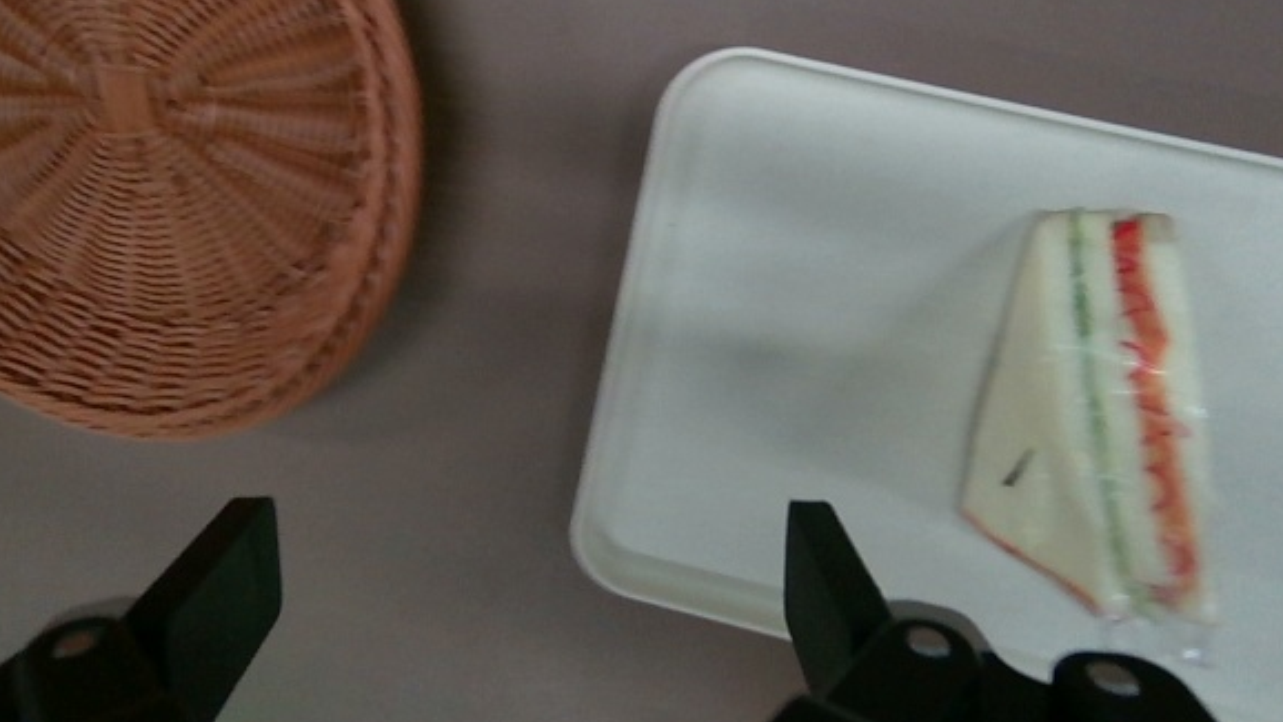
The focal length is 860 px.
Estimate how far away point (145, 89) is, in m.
0.377
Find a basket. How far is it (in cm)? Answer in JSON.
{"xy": [134, 114], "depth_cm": 38.2}
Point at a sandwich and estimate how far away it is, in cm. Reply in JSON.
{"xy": [1097, 409], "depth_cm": 29.6}
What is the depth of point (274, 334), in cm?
38.7
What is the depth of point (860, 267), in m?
0.360
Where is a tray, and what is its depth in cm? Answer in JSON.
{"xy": [775, 267], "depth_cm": 36.6}
